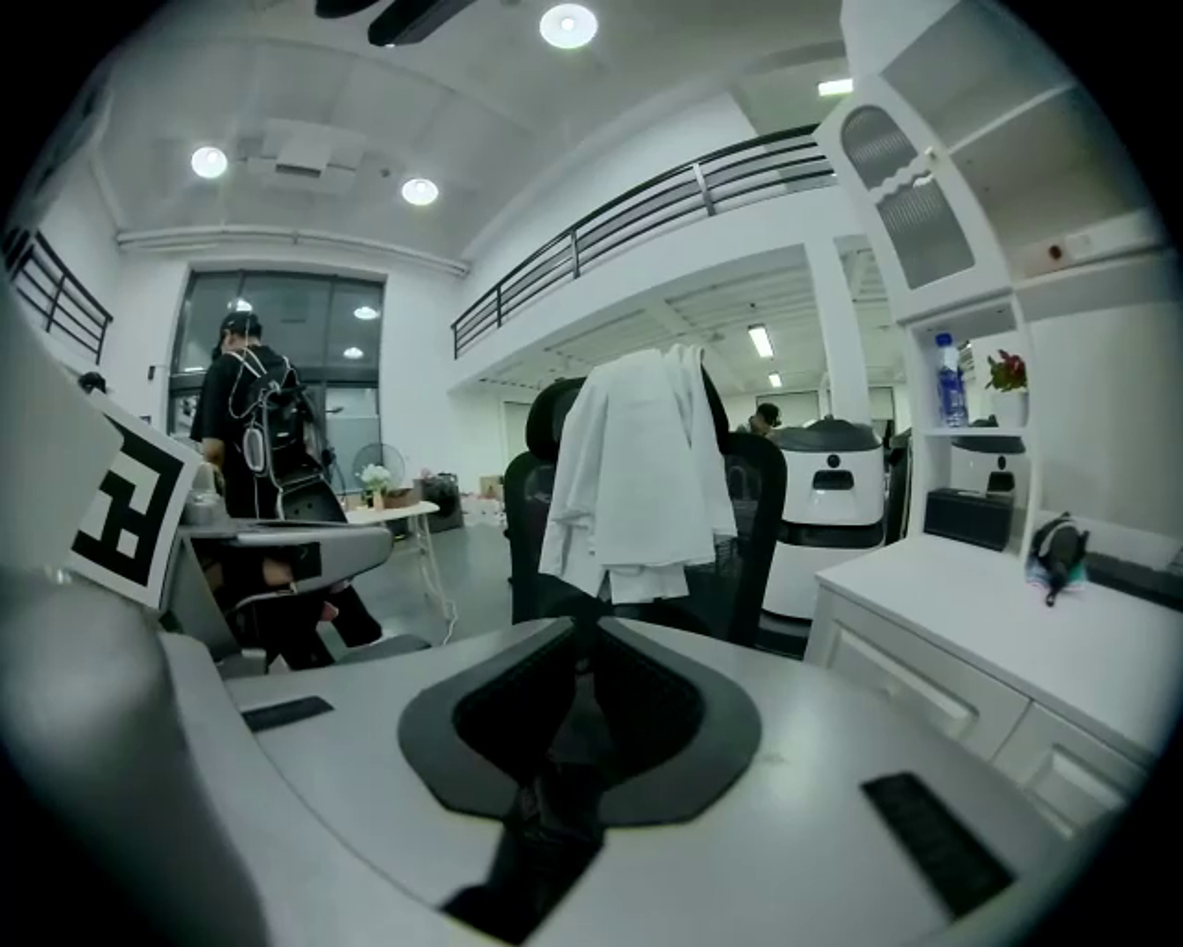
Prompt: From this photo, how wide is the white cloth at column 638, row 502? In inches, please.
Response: Roughly 10.2 inches

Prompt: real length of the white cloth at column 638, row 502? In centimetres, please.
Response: Roughly 39.7 centimetres

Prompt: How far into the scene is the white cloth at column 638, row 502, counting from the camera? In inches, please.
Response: Roughly 15.3 inches

